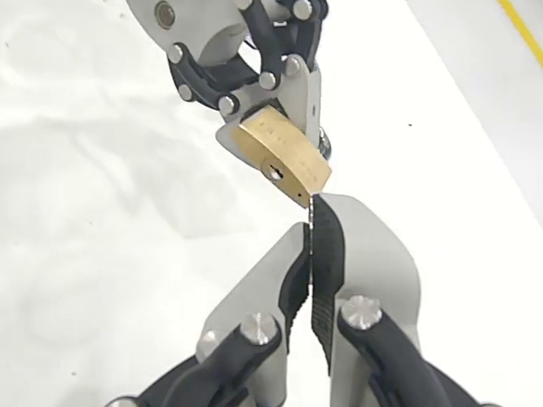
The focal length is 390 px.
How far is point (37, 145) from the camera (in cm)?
30.5
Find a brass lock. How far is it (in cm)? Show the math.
Position in the image: (286, 154)
Endpoints: (243, 120), (324, 187)
Size in the image = √((324 − 243)² + (187 − 120)²) = 105 px
Actual size ≈ 4.9 cm
Distance from the camera = focal length × actual size / size in the image = 390 × 4.9 / 105 = 18.2 cm
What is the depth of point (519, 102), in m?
1.708
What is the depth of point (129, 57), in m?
0.353
